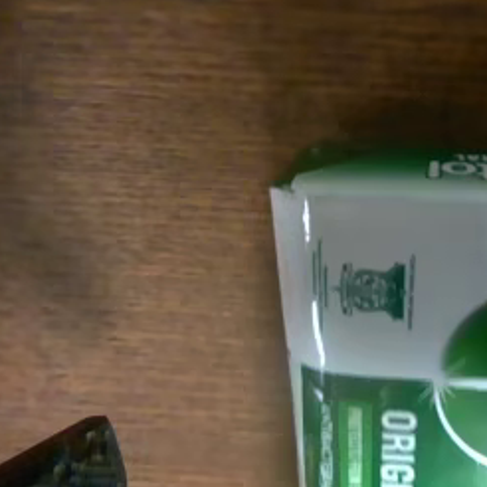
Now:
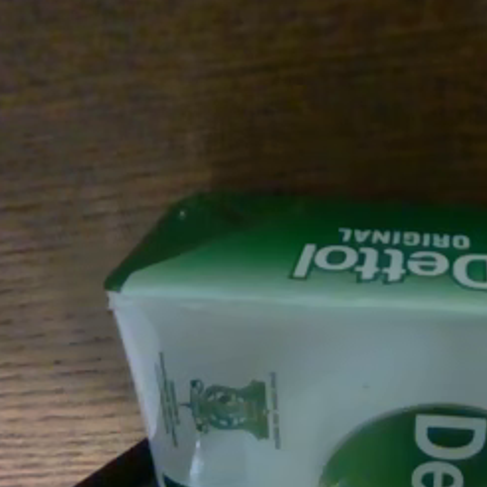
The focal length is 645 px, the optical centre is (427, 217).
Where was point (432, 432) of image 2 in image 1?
moved
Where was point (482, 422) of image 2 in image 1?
moved
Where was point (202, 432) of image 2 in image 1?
moved
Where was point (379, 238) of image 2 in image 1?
on the gripper
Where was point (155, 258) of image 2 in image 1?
on the gripper
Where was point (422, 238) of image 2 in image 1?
on the gripper
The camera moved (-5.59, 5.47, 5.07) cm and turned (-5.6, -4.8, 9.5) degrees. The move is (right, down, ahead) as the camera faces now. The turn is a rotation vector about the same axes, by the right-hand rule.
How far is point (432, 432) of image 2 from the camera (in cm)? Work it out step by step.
Match in image 1: it moved, so can't triangulate
Depth ≈ 6.3 cm
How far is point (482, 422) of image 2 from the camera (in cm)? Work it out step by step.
Match in image 1: it moved, so can't triangulate
Depth ≈ 6.3 cm
